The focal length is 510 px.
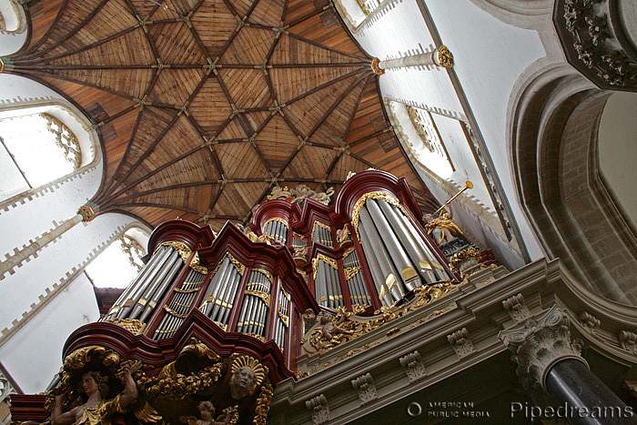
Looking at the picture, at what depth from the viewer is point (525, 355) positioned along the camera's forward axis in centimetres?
380

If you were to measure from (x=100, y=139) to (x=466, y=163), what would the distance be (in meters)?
9.79

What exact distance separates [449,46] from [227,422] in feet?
18.8

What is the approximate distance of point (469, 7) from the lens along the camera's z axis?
5.89m

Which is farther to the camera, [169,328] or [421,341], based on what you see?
[169,328]

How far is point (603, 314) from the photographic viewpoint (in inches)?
164

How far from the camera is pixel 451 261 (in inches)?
227

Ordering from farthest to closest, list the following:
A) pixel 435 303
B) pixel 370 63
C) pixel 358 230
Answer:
pixel 370 63 → pixel 358 230 → pixel 435 303

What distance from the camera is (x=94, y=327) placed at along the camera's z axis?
5.15 meters

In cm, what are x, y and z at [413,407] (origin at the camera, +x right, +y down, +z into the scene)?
(78, 161, 420)

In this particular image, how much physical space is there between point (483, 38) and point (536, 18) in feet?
5.21

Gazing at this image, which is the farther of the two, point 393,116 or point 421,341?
point 393,116

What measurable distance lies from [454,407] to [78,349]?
355cm

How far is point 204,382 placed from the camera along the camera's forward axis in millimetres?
4500

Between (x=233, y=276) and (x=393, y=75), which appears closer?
(x=233, y=276)

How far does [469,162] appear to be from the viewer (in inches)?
364

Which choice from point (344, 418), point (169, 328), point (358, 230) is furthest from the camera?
point (358, 230)

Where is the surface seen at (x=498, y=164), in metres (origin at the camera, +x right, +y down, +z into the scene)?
(2.50, -0.67, 7.07)

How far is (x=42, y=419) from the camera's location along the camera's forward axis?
16.2 feet

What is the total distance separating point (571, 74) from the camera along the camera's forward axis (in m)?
4.62

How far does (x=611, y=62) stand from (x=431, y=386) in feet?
9.33

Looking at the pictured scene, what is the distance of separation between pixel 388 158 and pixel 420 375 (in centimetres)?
1145

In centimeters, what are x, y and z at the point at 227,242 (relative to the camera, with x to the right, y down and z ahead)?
(-139, 46, 773)
